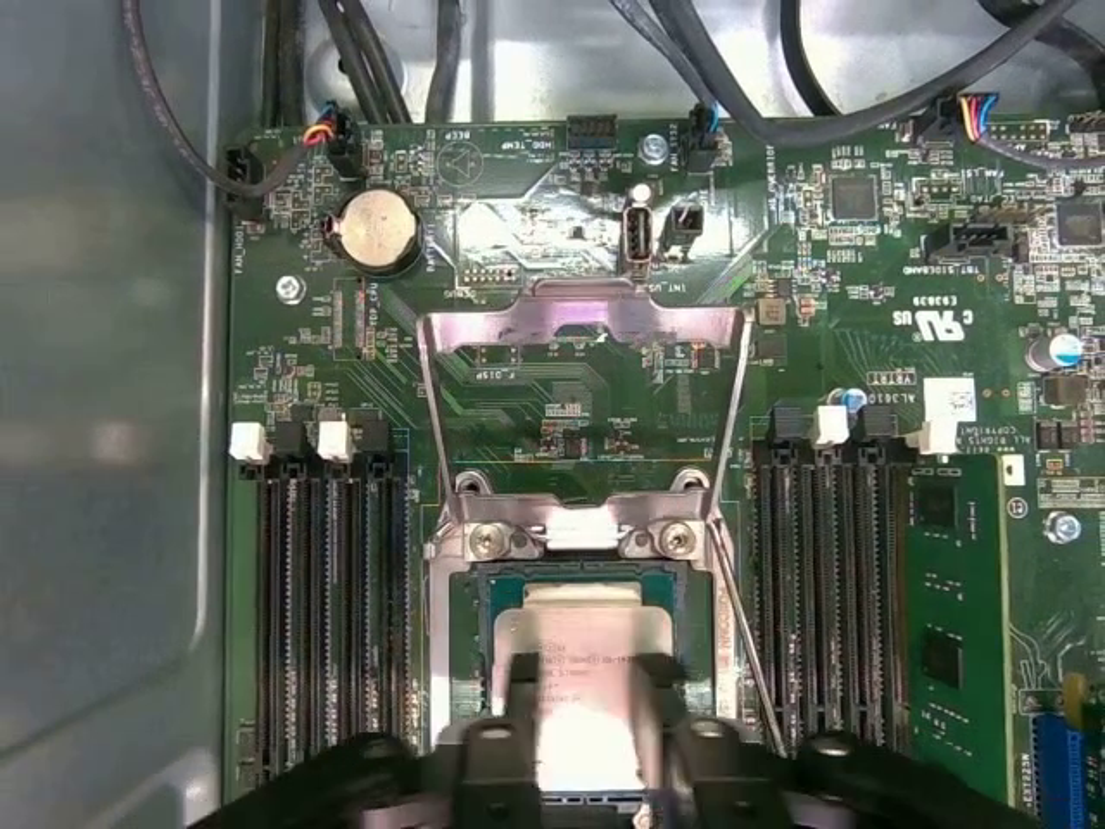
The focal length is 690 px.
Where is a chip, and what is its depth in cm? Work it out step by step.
Pixel: (853, 190)
Endpoints: (831, 198), (876, 198)
Apparent span = 876 - 831 = 45 px
Real span ~ 1.2 cm
Depth = focal length * real span / apparent span = 690 * 1.2 / 45 = 18.4 cm
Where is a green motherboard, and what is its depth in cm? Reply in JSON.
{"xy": [919, 562], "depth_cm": 15.8}
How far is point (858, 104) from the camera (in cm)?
19.2
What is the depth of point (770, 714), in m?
0.167
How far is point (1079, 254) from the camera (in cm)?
17.5
